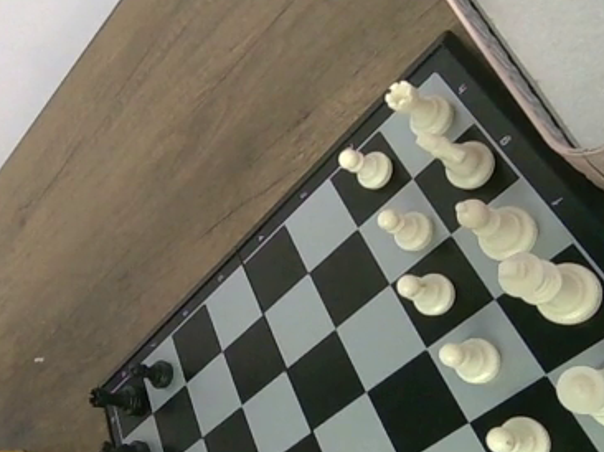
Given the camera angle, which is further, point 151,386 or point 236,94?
point 236,94

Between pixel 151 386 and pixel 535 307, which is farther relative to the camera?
pixel 151 386

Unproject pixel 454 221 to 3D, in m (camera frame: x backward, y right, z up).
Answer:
(-0.257, 0.058, 0.001)

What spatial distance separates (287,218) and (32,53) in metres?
0.382

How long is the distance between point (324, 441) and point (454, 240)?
0.322 ft

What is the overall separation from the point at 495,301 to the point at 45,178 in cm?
43.5

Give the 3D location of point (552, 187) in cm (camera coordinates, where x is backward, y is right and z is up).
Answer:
(-23.6, 8.5, 1.3)

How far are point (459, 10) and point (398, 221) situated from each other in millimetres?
77

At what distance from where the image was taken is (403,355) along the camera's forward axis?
0.837 ft

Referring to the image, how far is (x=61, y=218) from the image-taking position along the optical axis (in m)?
0.509

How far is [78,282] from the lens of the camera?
0.466 meters

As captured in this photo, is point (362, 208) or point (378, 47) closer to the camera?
point (362, 208)

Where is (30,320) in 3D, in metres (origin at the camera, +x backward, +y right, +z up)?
(-0.505, -0.224, -0.078)

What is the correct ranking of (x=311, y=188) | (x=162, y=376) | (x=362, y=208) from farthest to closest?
(x=162, y=376) > (x=311, y=188) > (x=362, y=208)

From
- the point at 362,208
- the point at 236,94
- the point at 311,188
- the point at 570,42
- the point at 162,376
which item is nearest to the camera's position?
the point at 570,42

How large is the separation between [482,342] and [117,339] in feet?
0.865

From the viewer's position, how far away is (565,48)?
26.2 centimetres

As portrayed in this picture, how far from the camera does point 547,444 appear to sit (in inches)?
8.25

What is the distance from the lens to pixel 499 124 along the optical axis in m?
0.256

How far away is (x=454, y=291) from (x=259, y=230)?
4.54 inches

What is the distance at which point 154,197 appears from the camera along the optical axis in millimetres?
428

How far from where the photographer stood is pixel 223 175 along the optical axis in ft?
1.261

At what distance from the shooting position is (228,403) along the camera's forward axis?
12.19 inches
